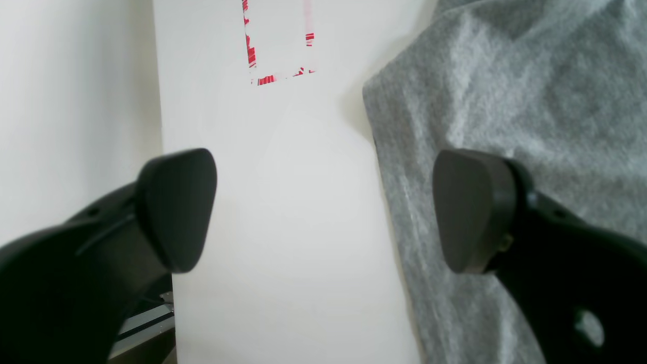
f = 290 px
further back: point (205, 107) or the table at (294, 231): Point (205, 107)
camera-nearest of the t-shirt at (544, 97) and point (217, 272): The t-shirt at (544, 97)
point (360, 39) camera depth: 11.4 inches
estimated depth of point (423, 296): 9.9 inches
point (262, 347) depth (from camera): 12.2 inches
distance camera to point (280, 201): 12.4 inches
